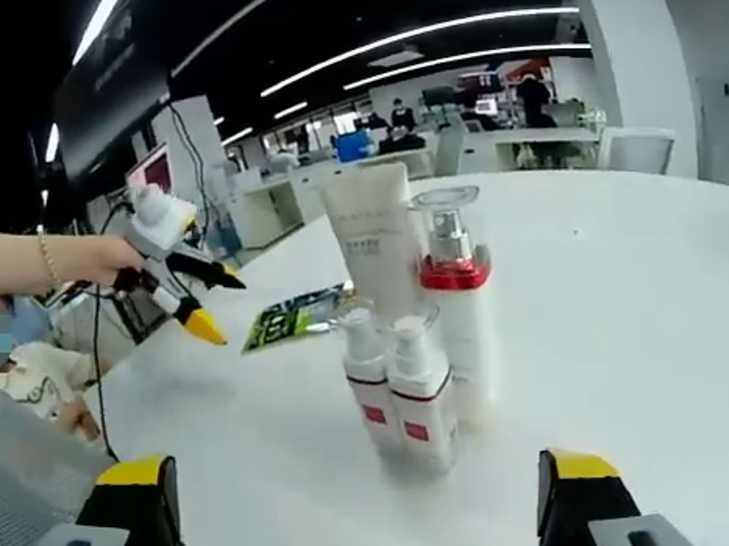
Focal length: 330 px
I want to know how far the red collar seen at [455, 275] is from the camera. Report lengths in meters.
0.172 meters
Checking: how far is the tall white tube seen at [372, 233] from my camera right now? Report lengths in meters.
0.199 meters
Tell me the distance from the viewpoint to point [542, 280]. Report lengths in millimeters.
372 millimeters
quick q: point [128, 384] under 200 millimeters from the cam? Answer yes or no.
no
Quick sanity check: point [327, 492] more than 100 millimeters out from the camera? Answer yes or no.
yes
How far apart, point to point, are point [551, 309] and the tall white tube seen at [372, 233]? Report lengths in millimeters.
237 millimeters
